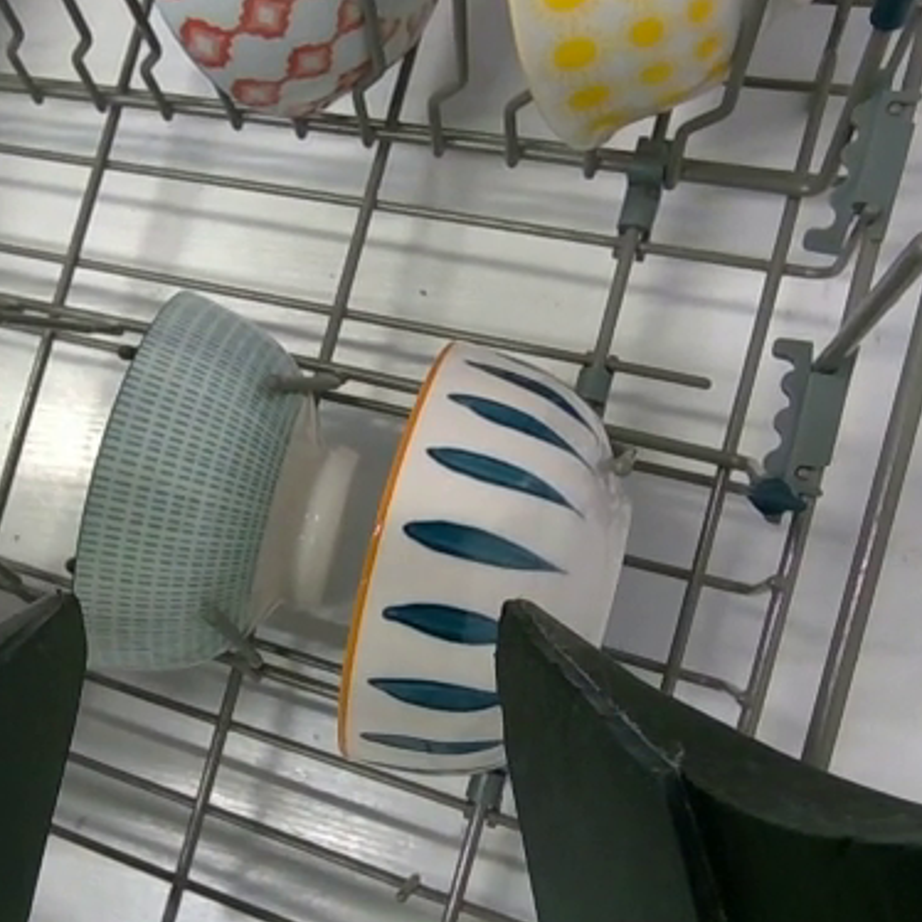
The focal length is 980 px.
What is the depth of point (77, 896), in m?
0.365
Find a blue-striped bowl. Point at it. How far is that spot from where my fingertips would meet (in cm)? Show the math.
Where the fingertips would meet: pixel (283, 620), depth ≈ 14.9 cm
Blue-striped bowl: pixel (504, 506), depth ≈ 20.6 cm
Ahead = object depth − fingertip depth = 20.6 − 14.9 = 5.7 cm
Right of the fingertips ≈ 4.5 cm
Down from the fingertips ≈ -1.7 cm
Straight-line distance = √(ahead² + right² + down²) = √(5.7² + 4.5² + (-1.7)²) = 7.5 cm
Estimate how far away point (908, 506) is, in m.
0.304
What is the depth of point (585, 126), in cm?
26.9
